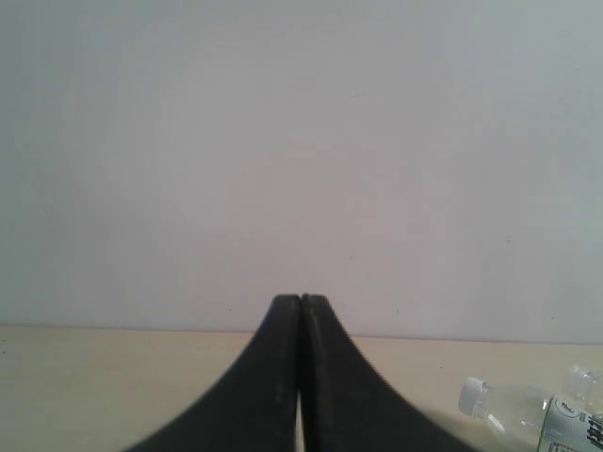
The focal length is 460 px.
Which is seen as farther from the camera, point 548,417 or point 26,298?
point 26,298

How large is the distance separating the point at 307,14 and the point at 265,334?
1.845ft

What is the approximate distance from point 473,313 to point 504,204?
177 mm

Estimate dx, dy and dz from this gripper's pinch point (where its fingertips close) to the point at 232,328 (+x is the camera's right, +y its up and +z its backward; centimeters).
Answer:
(-10.4, -15.5, -58.6)

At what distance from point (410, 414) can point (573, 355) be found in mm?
780

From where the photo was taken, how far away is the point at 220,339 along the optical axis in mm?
679

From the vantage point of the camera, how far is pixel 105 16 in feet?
1.897

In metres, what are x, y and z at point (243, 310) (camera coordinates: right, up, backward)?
(-0.085, -0.159, -0.699)

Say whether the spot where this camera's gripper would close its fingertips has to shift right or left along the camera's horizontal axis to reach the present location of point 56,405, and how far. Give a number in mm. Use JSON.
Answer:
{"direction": "left", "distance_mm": 270}

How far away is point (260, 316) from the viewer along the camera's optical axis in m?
0.703

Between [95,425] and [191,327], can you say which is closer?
[95,425]

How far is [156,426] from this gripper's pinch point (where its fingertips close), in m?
0.453

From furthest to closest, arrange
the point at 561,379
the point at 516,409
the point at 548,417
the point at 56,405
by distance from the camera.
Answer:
the point at 561,379 > the point at 516,409 > the point at 56,405 > the point at 548,417

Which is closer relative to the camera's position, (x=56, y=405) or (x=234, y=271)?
(x=56, y=405)

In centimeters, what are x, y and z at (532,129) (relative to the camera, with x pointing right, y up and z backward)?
(32.4, 10.5, -65.0)

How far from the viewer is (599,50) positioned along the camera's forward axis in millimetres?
624

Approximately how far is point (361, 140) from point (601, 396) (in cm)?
41.7

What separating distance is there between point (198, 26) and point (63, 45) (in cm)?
17.0

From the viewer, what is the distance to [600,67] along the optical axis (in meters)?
0.631

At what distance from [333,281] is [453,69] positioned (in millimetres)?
341

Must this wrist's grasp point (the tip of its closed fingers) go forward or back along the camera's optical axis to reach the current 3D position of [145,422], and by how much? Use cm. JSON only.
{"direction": "forward", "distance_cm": 37.9}

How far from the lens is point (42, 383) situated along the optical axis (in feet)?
1.807

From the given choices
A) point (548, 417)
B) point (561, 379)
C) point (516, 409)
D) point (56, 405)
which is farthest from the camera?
point (561, 379)

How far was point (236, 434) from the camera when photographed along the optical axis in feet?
0.201

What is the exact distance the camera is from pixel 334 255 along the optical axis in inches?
26.96

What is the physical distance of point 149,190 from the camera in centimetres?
64.5

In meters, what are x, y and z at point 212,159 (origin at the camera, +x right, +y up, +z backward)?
(-0.120, 0.062, -0.637)
